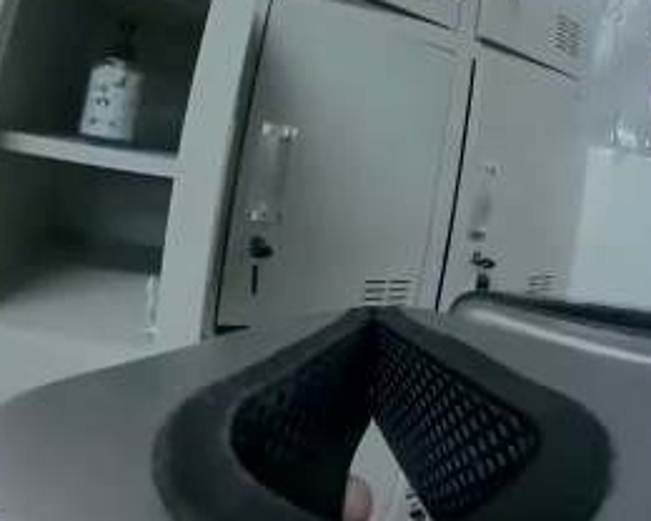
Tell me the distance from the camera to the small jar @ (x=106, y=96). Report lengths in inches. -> Close to 16.8 in.
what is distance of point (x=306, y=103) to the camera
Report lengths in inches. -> 15.7 in from the camera.
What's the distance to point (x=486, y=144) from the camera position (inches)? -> 19.2 in, roughly.
